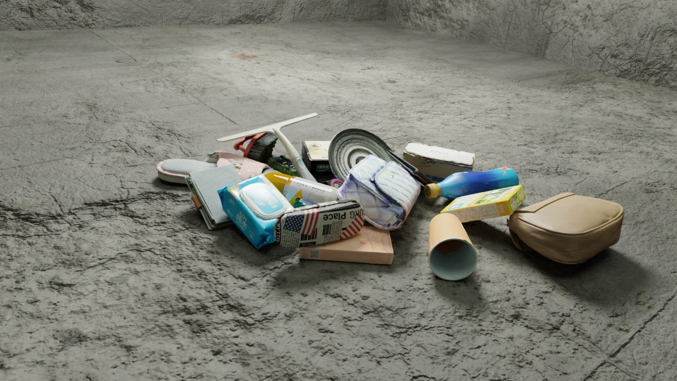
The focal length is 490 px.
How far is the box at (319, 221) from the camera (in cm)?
80.9
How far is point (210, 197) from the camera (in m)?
0.90
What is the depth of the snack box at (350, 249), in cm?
84.3
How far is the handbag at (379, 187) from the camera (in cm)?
93.0
